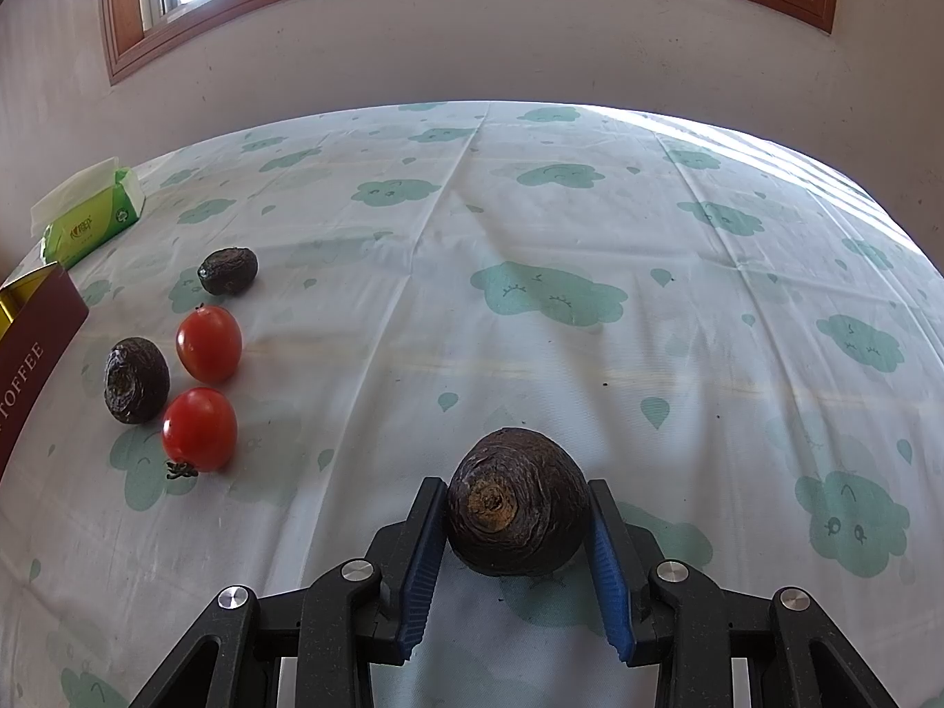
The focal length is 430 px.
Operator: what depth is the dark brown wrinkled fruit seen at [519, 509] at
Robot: 10.1 centimeters
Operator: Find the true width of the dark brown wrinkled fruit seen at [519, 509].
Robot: 3.6 centimeters
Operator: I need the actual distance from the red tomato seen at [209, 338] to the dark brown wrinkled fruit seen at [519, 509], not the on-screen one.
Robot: 14.3 centimeters
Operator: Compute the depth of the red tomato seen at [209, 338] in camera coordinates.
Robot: 14.3 centimeters
